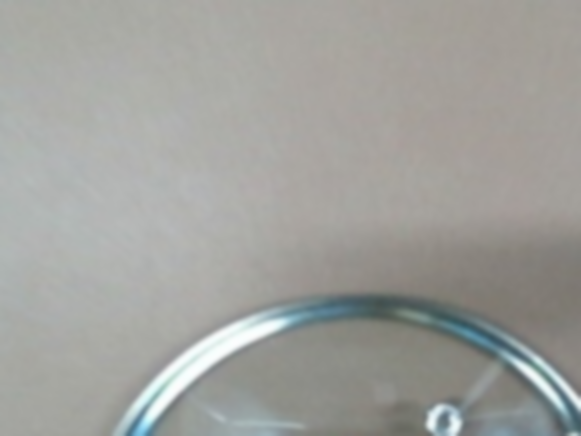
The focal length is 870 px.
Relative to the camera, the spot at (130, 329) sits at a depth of 280 mm.
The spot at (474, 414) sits 271 mm from the camera.
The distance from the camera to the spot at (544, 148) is 274 mm.
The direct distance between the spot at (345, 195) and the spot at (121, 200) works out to 71 mm.
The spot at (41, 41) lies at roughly 286 mm from the camera.
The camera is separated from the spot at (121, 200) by 282 mm.
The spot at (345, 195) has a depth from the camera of 277 mm.
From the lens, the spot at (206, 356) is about 276 mm away.
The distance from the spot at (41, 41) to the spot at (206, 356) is 112 mm.
